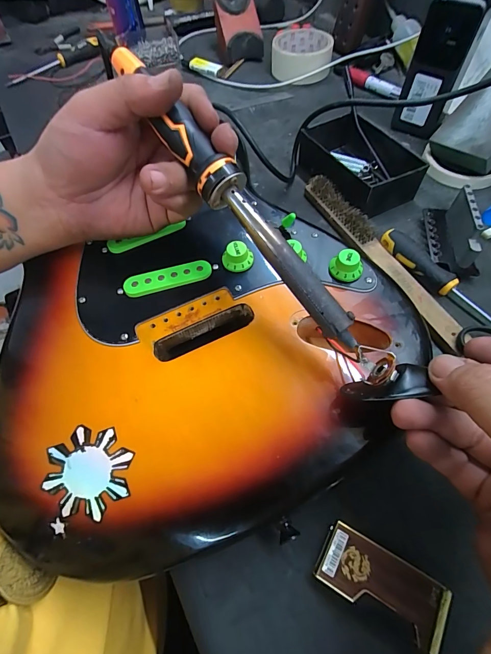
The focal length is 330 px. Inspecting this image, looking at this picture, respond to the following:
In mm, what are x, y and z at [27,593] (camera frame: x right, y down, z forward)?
(-132, 162, 202)

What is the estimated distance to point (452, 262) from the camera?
12.04 inches

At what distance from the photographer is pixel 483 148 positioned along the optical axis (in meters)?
0.348

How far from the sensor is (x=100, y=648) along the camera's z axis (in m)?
0.215

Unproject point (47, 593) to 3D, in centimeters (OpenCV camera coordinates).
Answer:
(-12.7, 17.1, 21.4)

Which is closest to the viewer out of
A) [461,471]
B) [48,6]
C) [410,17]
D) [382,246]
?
[461,471]

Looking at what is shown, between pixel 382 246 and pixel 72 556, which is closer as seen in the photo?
pixel 72 556

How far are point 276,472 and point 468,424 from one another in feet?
0.347

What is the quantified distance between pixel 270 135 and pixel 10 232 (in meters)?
0.341

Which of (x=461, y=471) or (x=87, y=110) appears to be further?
(x=87, y=110)

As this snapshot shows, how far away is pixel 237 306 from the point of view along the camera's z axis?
0.842 feet

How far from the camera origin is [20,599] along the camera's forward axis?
0.198 meters

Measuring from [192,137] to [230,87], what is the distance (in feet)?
1.313

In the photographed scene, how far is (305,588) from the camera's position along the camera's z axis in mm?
203

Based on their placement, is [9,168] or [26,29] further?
[26,29]

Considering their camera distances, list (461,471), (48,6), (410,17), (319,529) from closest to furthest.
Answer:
(461,471)
(319,529)
(410,17)
(48,6)

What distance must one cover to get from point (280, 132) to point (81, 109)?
0.317 metres

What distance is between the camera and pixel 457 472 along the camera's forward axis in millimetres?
178

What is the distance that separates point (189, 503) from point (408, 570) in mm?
134

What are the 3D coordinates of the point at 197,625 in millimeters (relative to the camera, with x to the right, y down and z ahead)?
(-28, 176, 196)

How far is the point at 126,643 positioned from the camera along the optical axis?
244 millimetres

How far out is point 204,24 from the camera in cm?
61.1

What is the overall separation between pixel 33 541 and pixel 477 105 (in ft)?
1.860
